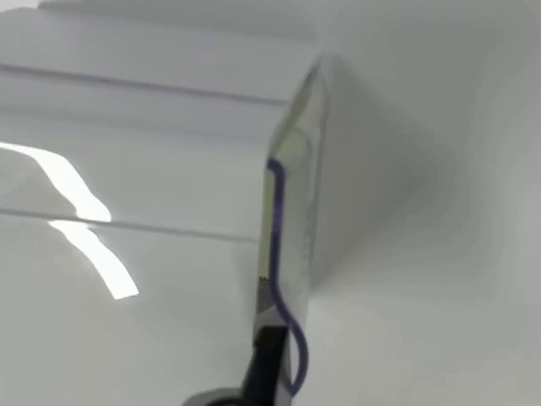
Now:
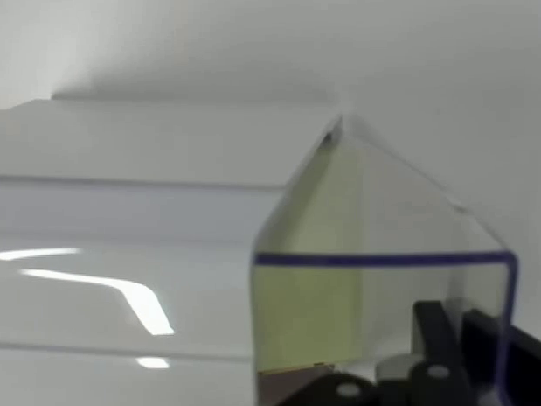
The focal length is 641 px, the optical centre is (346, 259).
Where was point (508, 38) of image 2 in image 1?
out of view
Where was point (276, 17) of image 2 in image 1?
out of view
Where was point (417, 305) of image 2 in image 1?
moved
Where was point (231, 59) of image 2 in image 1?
out of view
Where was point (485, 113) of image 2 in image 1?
out of view
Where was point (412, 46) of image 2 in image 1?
out of view
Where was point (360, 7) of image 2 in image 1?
out of view
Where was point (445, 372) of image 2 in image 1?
on the gripper
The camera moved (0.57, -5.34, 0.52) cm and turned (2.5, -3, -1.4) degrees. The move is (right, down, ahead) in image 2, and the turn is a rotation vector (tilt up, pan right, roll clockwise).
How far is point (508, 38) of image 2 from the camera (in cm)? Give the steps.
In image 1: out of view, so can't triangulate
Depth ≈ 21.1 cm
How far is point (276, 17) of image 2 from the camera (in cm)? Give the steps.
In image 1: out of view, so can't triangulate
Depth ≈ 21.8 cm
